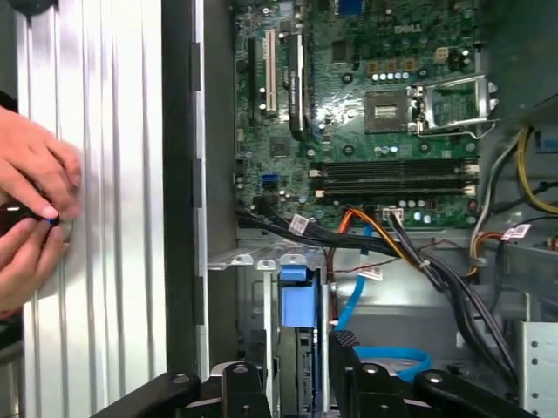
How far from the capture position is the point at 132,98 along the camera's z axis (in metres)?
0.420

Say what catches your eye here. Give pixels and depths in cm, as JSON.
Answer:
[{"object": "disk", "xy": [297, 301], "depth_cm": 22.7}]

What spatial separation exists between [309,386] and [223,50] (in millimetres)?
293

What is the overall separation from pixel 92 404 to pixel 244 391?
1.444ft

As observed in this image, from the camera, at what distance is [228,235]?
13.70 inches

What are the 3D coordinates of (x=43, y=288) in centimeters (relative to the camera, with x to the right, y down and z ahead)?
(-30.1, 9.8, 44.1)

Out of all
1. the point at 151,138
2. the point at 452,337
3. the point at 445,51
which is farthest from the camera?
the point at 151,138

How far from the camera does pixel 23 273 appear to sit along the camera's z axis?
0.374 meters

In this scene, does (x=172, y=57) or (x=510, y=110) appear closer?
(x=172, y=57)

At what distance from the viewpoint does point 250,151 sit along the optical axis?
1.227 ft

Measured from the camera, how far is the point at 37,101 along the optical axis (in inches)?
17.39

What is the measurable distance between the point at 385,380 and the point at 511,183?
31.9 cm

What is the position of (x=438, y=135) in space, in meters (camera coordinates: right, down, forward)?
(0.160, -0.077, 0.339)

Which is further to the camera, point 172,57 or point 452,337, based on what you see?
point 452,337

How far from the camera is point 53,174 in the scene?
388 mm

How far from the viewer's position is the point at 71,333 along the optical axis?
0.433 metres

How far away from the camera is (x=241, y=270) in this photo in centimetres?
39.1

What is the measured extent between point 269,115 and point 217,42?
0.321ft
